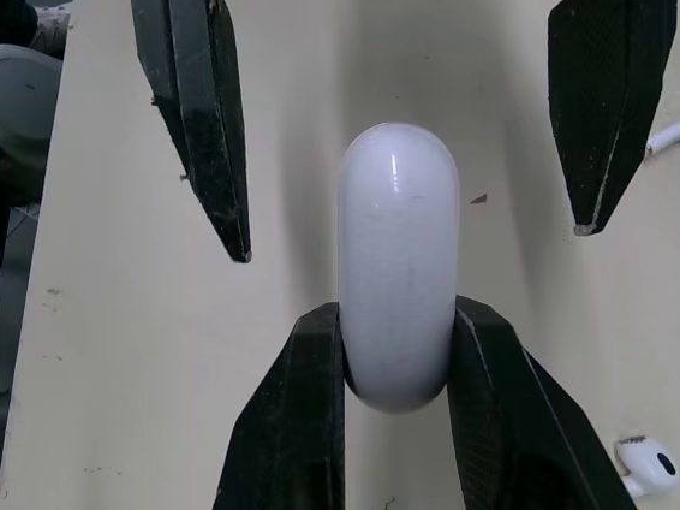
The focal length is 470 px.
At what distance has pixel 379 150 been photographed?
78 mm

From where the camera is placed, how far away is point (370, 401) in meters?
0.080

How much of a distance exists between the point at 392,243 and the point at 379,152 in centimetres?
1.6

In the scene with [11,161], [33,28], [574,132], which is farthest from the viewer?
[33,28]

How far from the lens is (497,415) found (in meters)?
0.062

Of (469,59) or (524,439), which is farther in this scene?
(469,59)

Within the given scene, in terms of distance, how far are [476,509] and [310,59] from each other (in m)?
0.173

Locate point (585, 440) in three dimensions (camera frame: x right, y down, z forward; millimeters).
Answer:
(33, 25, 60)

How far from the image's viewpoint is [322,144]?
0.598 ft

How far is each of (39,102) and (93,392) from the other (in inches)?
10.20

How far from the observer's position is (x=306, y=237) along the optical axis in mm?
174

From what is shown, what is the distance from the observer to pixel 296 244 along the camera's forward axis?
0.173m

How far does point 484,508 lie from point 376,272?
3.8 centimetres

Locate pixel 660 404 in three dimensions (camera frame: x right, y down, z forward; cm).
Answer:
(11.1, 5.2, 15.5)

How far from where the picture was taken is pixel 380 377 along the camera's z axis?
7.8 centimetres

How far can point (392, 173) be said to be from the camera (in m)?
0.076

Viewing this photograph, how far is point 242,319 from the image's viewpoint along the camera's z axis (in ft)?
0.550

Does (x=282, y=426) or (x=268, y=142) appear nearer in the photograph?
(x=282, y=426)

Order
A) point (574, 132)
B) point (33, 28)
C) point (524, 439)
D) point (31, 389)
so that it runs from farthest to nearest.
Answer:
point (33, 28), point (31, 389), point (574, 132), point (524, 439)

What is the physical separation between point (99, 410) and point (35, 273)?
0.058 metres

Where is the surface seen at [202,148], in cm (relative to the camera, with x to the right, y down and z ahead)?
(-2.5, -1.9, 8.5)

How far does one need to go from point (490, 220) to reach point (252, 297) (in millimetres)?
92

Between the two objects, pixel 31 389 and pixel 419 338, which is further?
pixel 31 389
